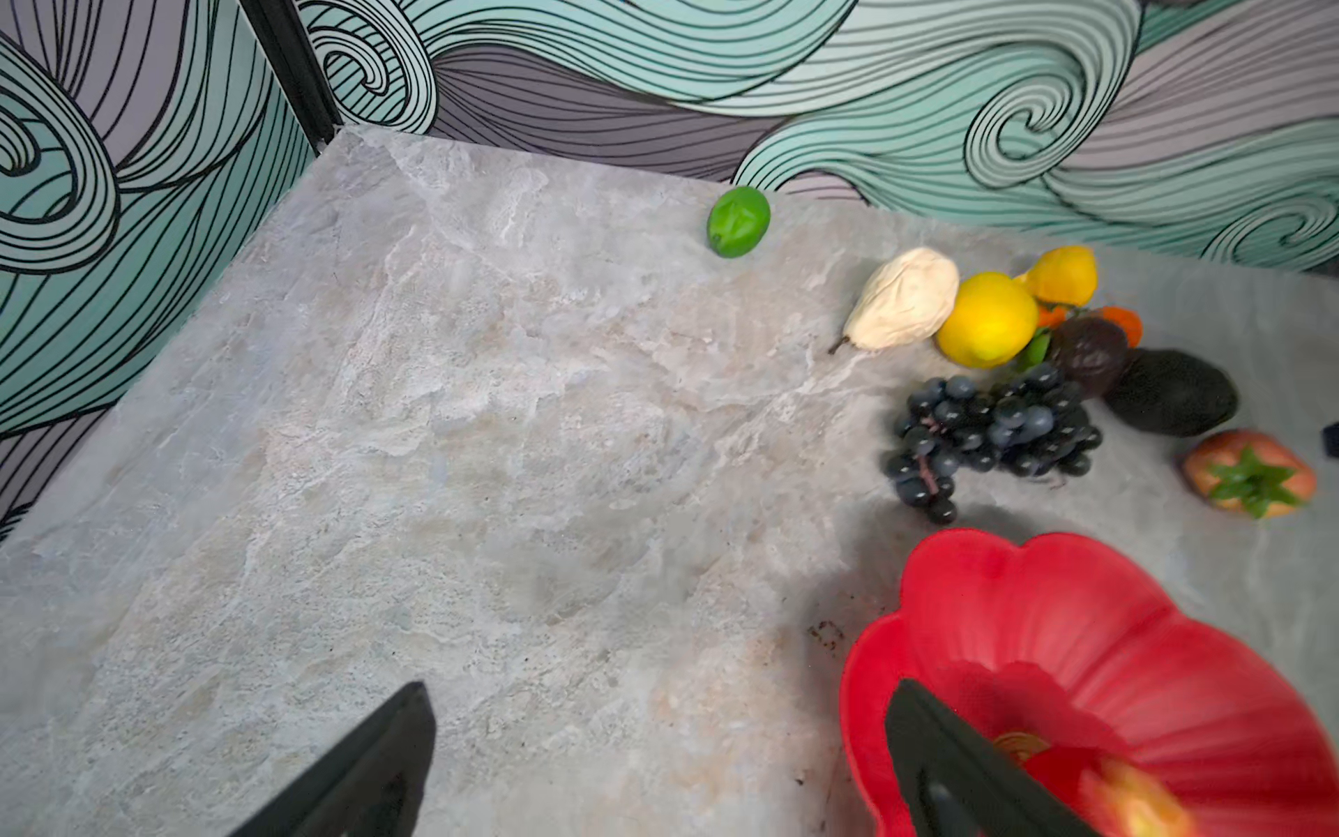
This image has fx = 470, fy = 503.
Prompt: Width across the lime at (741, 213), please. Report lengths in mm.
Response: About 50 millimetres.

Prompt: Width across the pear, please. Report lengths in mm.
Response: About 65 millimetres.

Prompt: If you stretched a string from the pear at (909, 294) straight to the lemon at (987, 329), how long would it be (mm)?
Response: About 72 millimetres.

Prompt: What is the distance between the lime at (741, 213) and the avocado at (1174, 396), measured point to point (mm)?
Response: About 360 millimetres.

